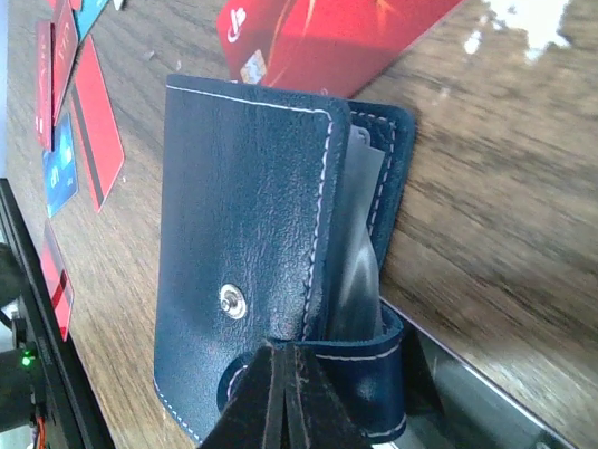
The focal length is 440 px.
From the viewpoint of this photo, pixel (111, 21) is 20.7 cm away.
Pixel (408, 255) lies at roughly 9.1 cm from the camera.
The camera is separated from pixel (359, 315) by 9.3 cm.
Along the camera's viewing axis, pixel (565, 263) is 7.0 cm out.
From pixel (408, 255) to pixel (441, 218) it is 1.1 cm.
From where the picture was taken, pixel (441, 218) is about 8.5 cm away.
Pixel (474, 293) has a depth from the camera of 8.2 cm.
